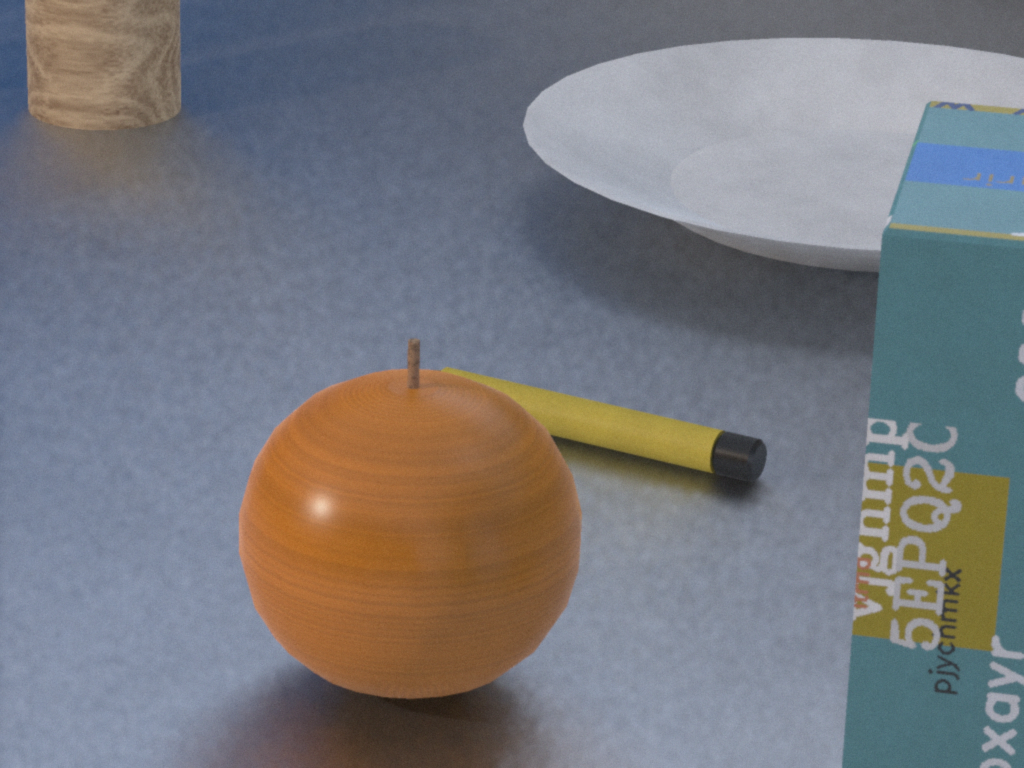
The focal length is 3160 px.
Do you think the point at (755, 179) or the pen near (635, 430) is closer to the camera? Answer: I'd say the pen near (635, 430).
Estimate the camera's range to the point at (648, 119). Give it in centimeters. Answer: 100.8cm, roughly.
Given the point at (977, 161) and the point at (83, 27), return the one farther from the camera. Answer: The point at (83, 27) sits farther back.
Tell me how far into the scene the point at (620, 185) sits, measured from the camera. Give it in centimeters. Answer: Its depth is about 94.2cm.
